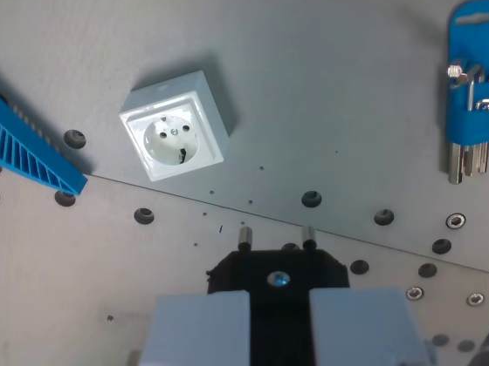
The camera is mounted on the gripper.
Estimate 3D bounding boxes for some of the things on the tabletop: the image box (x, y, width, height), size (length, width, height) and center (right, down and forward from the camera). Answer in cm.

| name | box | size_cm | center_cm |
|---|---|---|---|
| white power socket | [120, 71, 109, 110] | [6.3, 6.2, 4.8] | [-5.1, -4.7, 41.0] |

